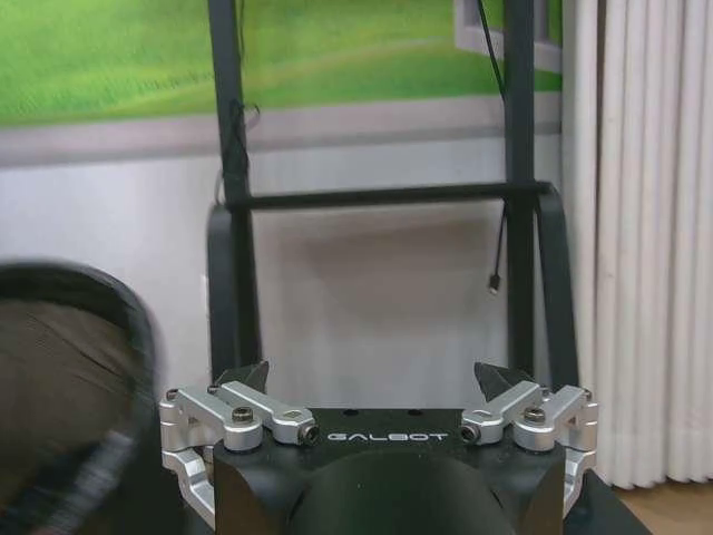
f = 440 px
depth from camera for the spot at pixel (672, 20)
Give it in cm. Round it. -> About 72 centimetres
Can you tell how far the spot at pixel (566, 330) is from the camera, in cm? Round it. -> About 66 centimetres
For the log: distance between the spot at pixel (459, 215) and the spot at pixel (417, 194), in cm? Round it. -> About 32 centimetres
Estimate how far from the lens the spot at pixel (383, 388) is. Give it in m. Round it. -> About 0.97 metres
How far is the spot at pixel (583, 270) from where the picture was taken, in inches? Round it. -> About 31 inches
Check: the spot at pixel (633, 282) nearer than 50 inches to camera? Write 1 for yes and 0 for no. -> 1
